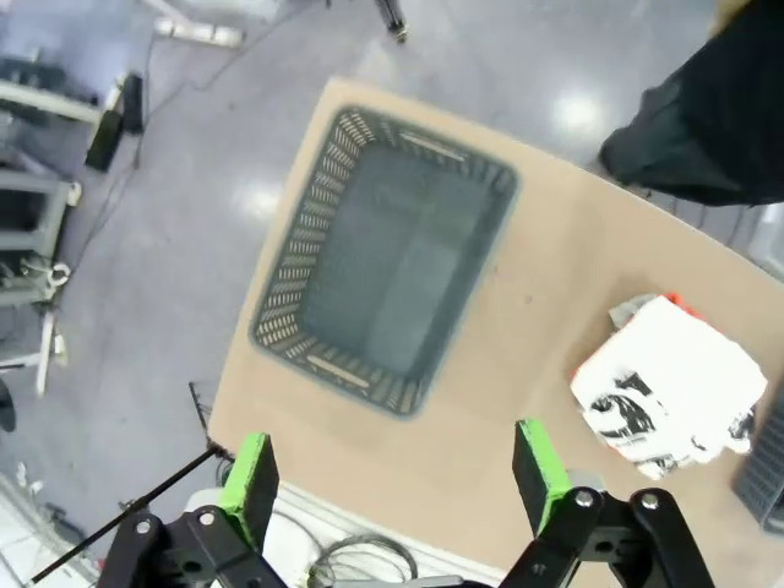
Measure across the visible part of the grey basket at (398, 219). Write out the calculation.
Actual span ≈ 24.3 cm
Opposite edges: (292, 219), (468, 297)
Span in the image = √((468 − 292)² + (297 − 219)²) = 193 px
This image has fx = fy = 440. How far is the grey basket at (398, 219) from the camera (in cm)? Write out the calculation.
Depth = focal length × actual span / span in the image = 440 × 24.3 / 193 = 55.4 cm
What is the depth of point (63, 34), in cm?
172.0
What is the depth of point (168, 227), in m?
1.635
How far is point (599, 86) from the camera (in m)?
1.298
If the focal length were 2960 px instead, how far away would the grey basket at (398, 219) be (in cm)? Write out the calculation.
Depth = focal length × actual span / span in the image = 2960 × 24.3 / 193 = 372.7 cm
